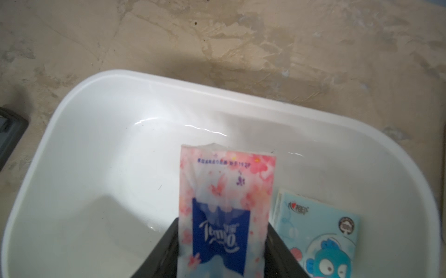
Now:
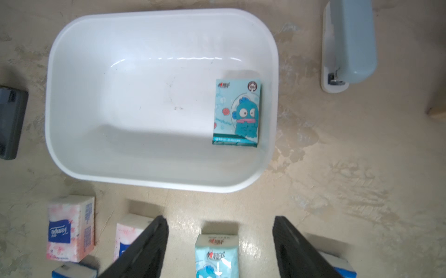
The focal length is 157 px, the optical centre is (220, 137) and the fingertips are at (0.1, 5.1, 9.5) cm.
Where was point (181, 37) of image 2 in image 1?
[246, 122]
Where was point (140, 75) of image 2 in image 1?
[172, 142]
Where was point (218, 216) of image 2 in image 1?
out of view
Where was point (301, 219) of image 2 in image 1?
out of view
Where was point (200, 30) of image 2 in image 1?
[283, 126]
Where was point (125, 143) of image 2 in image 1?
[125, 232]
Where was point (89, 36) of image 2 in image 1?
[122, 90]
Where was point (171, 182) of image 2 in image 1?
out of view
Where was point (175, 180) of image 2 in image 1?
out of view
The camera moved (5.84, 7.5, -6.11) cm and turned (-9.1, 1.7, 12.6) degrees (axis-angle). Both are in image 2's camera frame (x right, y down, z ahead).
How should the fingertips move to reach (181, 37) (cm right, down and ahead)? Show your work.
In image 1: (246, 122)
Lens distortion: small, but non-square pixels can throw off triangulation
Depth ≈ 18.6 cm
Right of the camera ≈ -4.6 cm
Down from the camera ≈ -11.1 cm
From the fingertips = (right, down, depth) - fingertips = (-4.6, -11.1, 18.6) - (0.1, 5.1, 9.5) = (-4.7, -16.2, 9.1) cm
Between the fingers? no
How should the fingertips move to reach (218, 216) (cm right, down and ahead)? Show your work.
In image 1: out of view, so can't triangulate
Depth ≈ 21.8 cm
Right of the camera ≈ -0.2 cm
Down from the camera ≈ 10.3 cm
From the fingertips = (right, down, depth) - fingertips = (-0.2, 10.3, 21.8) - (0.1, 5.1, 9.5) = (-0.3, 5.2, 12.3) cm
Between the fingers? no
